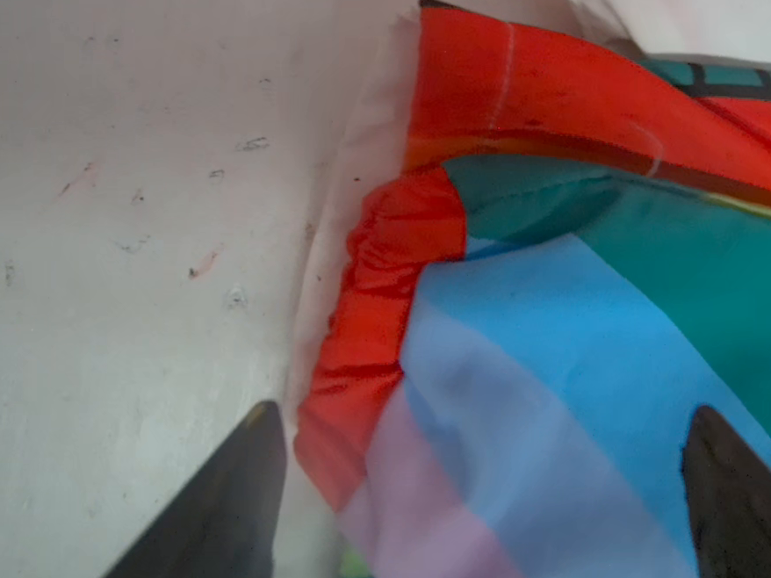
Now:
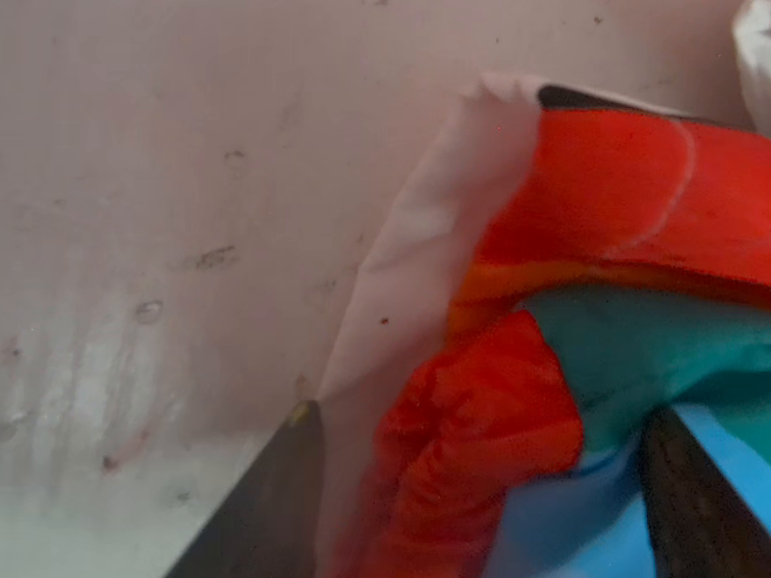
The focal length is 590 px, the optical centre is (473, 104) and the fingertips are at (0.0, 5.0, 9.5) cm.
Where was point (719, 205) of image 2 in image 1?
[532, 73]
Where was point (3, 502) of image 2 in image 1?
[134, 294]
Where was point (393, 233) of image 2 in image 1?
[358, 120]
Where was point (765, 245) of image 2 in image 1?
[567, 99]
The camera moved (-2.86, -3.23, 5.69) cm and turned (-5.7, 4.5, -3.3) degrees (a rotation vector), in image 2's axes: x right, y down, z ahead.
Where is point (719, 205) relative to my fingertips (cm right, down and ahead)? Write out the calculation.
Same point in image 1: (532, 73)
Lens distortion: small
Without the rotation = (532, 73) rotated by (5.7, -4.5, 3.3) degrees = (489, 16)
Disparity in x = 489 - 719 = -230 px
Pixels from centre = 489 - 473 = 16 px
Depth = (focal length · move right - pixels from centre · move ahead) / disparity = (590 · (-2.86) - 16 · 5.69) / (-230) = (-1687.4 - 91.04) / (-230) = -1778.44 / (-230) = 7.7 cm
Right of the camera = (x - centre x) · depth / focal length = (719 - 473) · 7.7 / 590 = 3.2 cm
Down from the camera = (y - centre y) · depth / focal length = (205 - 104) · 7.7 / 590 = 1.3 cm
Offset = (right, down, depth) - fingertips = (3.2, 1.3, 7.7) - (0.0, 5.0, 9.5) = (3.2, -3.7, -1.8) cm
Between the fingers? no
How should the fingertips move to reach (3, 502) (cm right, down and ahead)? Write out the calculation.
Same point in image 1: (134, 294)
Lens distortion: small
Without the rotation = (134, 294) rotated by (5.7, -4.5, 3.3) degrees = (70, 217)
Disparity in y = 217 - 502 = -285 px
Pixels from centre = 217 - 104 = 113 px
Depth = (focal length · move down - pixels from centre · move ahead) / disparity = (590 · (-3.23) - 113 · 5.69) / (-285) = (-1905.7 - 642.97) / (-285) = -2548.67 / (-285) = 8.9 cm
Right of the camera ≈ -7.2 cm
Down from the camera ≈ 5.7 cm
Offset = (right, down, depth) - fingertips = (-7.2, 5.7, 8.9) - (0.0, 5.0, 9.5) = (-7.2, 0.7, -0.6) cm
Between the fingers? no
